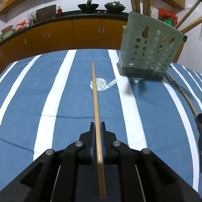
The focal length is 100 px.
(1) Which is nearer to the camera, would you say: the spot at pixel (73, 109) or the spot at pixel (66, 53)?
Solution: the spot at pixel (73, 109)
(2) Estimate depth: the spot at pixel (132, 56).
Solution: 171 millimeters
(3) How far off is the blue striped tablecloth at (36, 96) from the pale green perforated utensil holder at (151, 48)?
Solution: 246 millimeters
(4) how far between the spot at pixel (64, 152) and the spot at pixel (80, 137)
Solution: 26 millimeters
